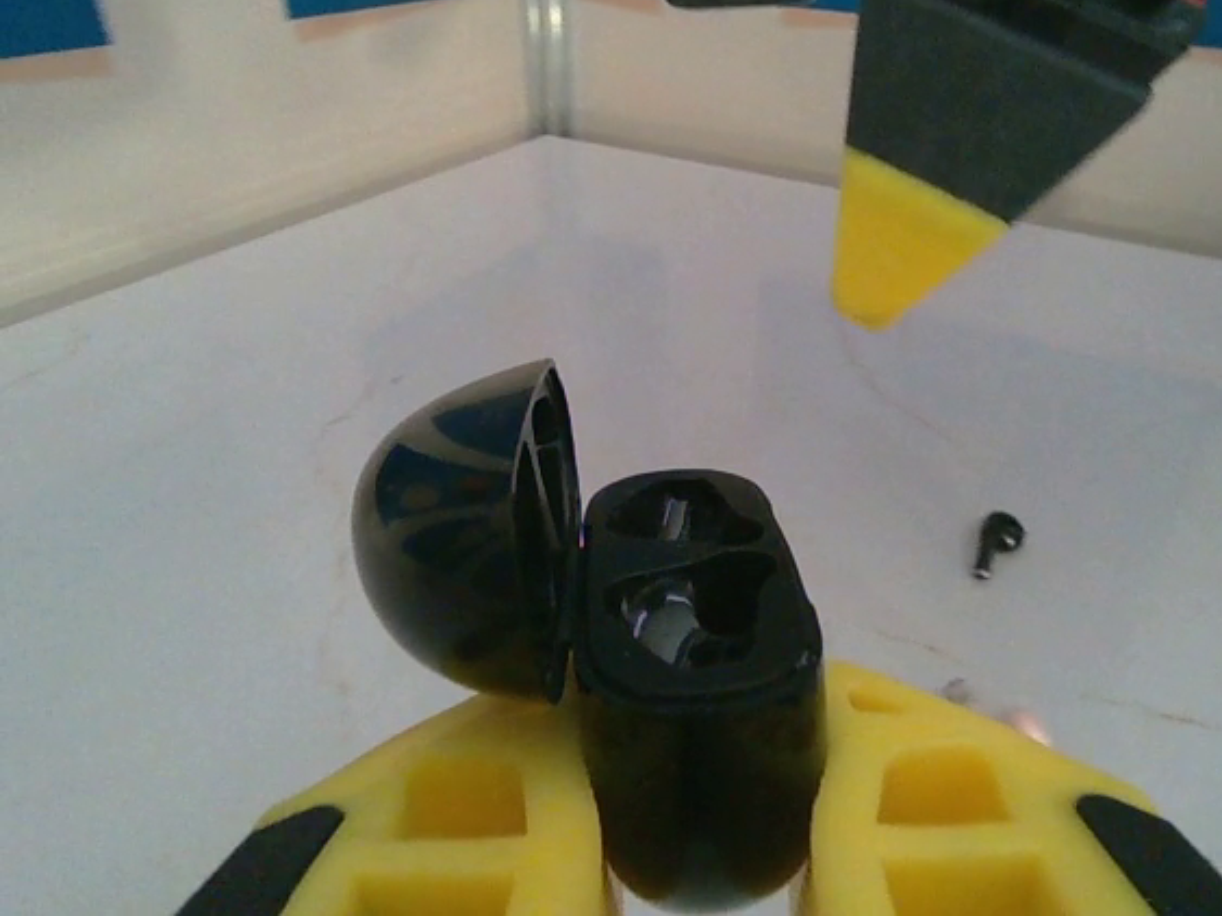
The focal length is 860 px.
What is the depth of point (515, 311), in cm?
49.6
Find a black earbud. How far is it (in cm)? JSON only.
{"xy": [1001, 535], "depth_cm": 32.2}
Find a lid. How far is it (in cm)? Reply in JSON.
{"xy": [465, 509], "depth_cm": 6.5}
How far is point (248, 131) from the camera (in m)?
0.596
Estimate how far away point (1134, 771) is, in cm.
24.5
